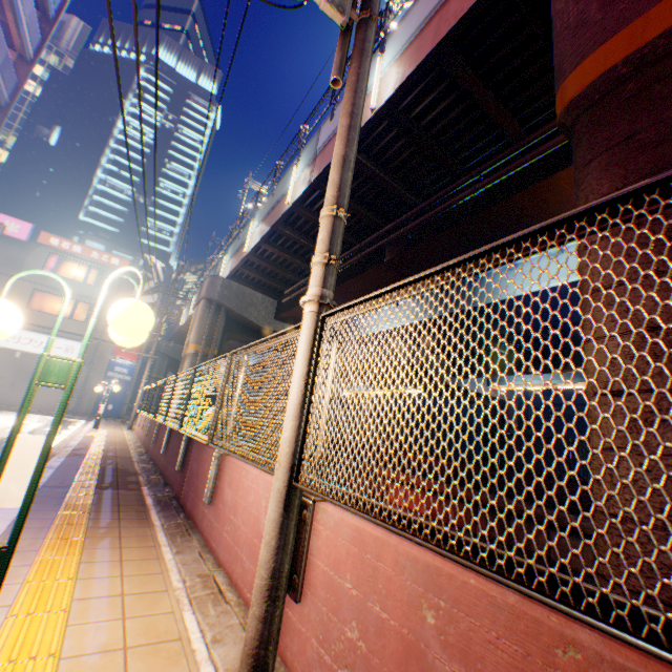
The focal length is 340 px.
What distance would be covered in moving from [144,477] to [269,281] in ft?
45.1

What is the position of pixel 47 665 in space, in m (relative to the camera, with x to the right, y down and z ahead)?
(-1.58, 1.81, 1.85)

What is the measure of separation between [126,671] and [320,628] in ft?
3.70

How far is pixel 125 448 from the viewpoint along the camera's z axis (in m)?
10.8

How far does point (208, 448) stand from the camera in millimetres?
4859

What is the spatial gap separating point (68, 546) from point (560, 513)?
11.7 meters

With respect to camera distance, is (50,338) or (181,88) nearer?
(50,338)

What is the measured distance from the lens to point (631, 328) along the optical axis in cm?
93

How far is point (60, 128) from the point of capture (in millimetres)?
50719

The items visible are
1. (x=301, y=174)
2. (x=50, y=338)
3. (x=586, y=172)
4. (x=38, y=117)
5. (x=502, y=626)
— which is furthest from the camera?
(x=38, y=117)

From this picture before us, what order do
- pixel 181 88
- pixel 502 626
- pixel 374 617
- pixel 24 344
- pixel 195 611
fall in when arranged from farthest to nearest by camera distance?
pixel 181 88 > pixel 24 344 > pixel 195 611 > pixel 374 617 > pixel 502 626

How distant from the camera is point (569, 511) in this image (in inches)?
392

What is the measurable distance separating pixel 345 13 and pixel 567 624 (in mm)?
4605

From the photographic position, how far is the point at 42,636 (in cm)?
205

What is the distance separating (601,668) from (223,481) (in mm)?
3739

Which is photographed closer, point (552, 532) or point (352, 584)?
point (352, 584)

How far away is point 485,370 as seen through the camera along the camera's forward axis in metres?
26.5

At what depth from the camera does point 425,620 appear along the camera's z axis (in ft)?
4.56

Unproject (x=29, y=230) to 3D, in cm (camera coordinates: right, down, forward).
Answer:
(-2247, -775, 2467)

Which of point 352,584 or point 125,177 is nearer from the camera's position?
point 352,584

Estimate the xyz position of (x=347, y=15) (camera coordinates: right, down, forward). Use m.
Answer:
(0.11, -3.10, 3.24)

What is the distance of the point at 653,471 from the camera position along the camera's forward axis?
80.1 inches

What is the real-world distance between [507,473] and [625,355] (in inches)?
444
